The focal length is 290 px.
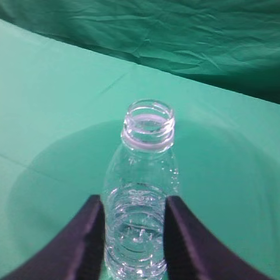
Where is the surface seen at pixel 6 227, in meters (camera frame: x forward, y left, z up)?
(0.305, 0.141, -0.092)

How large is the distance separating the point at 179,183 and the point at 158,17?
37.7cm

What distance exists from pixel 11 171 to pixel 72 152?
0.081 m

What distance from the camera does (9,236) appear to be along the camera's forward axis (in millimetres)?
298

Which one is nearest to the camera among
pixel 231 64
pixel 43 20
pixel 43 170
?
pixel 43 170

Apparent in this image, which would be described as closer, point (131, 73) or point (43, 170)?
point (43, 170)

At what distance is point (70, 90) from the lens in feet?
1.707

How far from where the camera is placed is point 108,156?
1.295 feet

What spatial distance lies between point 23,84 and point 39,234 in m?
0.320

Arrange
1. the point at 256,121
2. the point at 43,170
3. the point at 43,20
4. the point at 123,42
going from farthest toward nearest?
the point at 43,20 → the point at 123,42 → the point at 256,121 → the point at 43,170

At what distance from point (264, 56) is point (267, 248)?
35.7cm

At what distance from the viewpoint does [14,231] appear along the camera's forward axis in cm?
30.3

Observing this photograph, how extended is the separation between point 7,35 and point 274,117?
24.65 inches

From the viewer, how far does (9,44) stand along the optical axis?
0.651m

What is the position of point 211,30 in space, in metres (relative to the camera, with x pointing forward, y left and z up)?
(0.554, -0.137, 0.212)

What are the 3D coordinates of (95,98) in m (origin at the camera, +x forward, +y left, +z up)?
(0.508, 0.079, 0.075)

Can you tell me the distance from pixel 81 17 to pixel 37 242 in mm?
537

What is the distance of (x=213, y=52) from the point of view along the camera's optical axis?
1.874 ft

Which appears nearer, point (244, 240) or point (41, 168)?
point (244, 240)

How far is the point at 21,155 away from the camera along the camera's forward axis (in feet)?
1.266

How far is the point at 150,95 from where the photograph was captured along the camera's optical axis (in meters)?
0.527

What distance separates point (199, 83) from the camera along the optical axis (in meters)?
0.578

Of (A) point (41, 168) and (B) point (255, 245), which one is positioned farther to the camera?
(A) point (41, 168)
